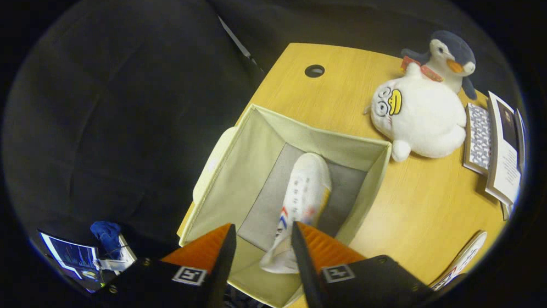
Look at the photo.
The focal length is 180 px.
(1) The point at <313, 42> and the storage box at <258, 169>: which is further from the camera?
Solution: point at <313, 42>
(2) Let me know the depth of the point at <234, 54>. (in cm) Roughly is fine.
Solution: 73
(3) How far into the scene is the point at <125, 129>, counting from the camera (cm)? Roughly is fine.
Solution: 53
